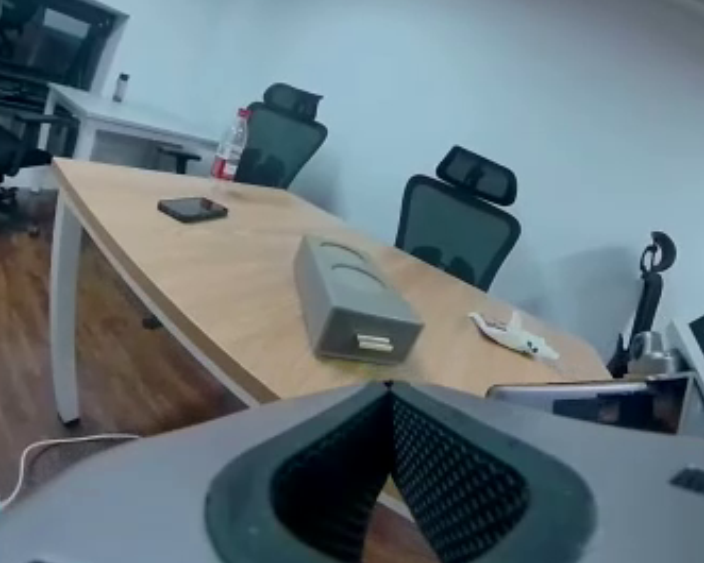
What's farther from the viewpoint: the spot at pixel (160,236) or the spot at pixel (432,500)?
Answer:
The spot at pixel (160,236)
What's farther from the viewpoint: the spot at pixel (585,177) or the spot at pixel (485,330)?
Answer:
The spot at pixel (585,177)
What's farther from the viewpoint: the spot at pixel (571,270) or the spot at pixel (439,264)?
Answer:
The spot at pixel (571,270)
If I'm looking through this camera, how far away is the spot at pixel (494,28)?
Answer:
~1.40 m
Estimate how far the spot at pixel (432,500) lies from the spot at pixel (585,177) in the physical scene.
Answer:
~1.86 m
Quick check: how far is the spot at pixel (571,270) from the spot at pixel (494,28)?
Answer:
~1.48 m
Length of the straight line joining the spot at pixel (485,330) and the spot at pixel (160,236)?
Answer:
~0.59 m
